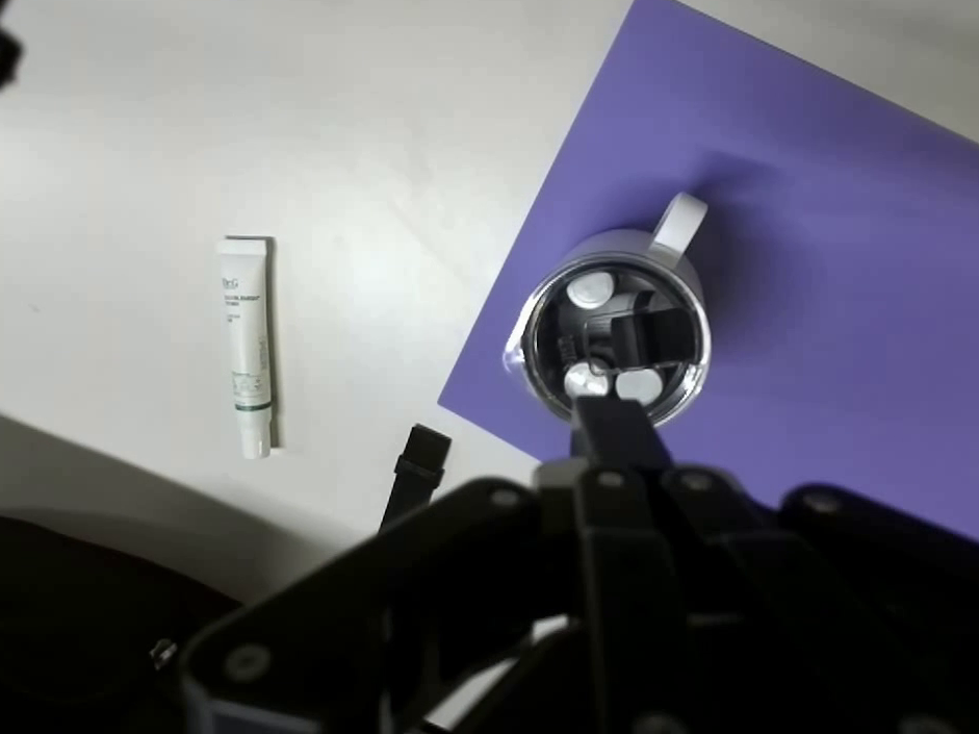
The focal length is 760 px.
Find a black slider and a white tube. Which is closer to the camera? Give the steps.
Black slider: at (653, 339), depth ≈ 34.3 cm
White tube: at (250, 339), depth ≈ 48.5 cm
Depths: 34.3 < 48.5
Closer to the camera: black slider
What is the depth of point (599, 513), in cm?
11.5
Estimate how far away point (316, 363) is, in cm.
49.5
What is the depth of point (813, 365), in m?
0.420
